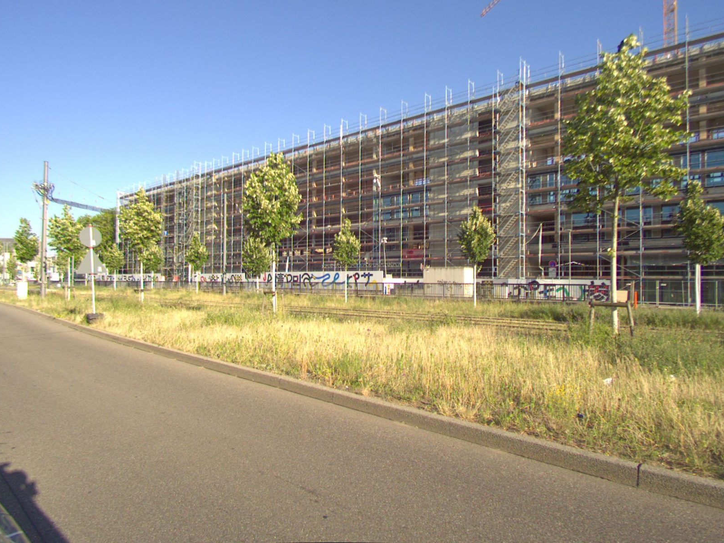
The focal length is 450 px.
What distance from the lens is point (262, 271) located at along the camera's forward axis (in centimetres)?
3922

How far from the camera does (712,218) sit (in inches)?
789

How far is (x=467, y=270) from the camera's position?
43.4 meters

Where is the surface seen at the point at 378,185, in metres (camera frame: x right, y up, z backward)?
(2.08, 10.74, -58.06)

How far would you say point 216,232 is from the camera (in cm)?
7578

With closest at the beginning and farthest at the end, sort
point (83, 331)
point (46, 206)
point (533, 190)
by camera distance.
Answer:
point (83, 331) → point (46, 206) → point (533, 190)

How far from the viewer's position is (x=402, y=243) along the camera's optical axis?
5233cm

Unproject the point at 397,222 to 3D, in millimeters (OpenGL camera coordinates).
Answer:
(4276, 5738, -54932)

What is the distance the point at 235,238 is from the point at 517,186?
4677 centimetres

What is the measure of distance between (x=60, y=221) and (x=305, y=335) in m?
24.3

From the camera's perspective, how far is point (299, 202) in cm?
1533

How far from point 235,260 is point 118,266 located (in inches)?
787

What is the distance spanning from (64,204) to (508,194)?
3962 centimetres

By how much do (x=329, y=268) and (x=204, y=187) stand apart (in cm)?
3222

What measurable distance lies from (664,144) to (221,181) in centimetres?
7751

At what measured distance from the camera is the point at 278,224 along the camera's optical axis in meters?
15.0

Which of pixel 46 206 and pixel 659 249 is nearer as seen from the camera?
pixel 46 206

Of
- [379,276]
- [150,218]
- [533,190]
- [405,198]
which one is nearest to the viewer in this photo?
[150,218]

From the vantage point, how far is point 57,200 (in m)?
31.6

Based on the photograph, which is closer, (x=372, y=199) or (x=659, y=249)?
(x=659, y=249)

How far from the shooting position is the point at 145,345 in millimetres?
8811

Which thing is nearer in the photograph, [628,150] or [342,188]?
[628,150]

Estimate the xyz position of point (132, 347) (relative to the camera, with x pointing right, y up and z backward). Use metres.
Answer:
(-4.81, -1.55, -9.18)
